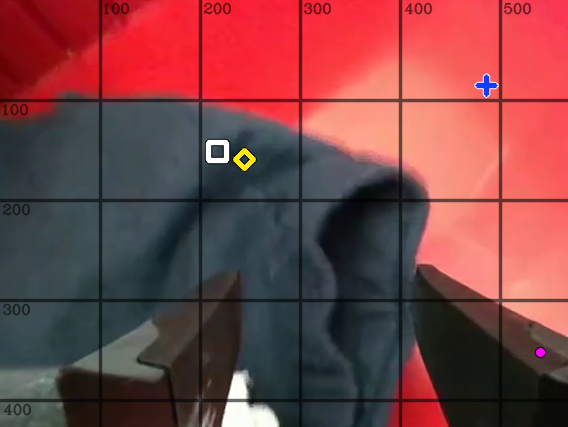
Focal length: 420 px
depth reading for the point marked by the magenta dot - 6.2 cm
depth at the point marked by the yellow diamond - 18.8 cm
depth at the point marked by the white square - 18.6 cm
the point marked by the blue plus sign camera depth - 22.8 cm
